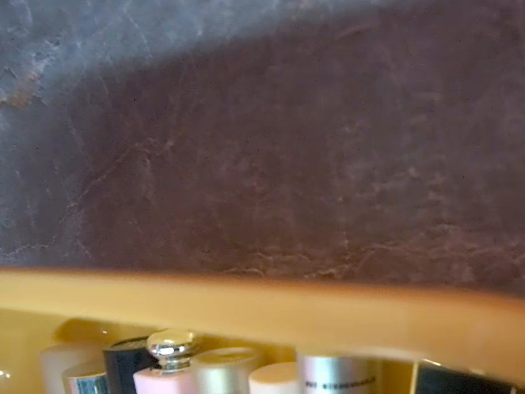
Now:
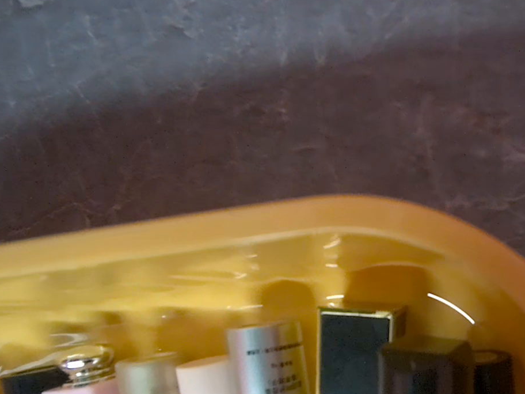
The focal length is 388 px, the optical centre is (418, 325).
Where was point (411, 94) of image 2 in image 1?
out of view
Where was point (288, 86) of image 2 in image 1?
out of view
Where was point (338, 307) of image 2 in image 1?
moved
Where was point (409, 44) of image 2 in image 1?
out of view
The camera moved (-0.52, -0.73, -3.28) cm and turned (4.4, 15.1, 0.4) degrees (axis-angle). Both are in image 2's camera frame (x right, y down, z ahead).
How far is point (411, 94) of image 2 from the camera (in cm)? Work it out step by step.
Match in image 1: out of view, so can't triangulate
Depth by eye ~ 12.2 cm
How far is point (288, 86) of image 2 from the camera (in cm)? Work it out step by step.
Match in image 1: out of view, so can't triangulate
Depth by eye ~ 12.6 cm
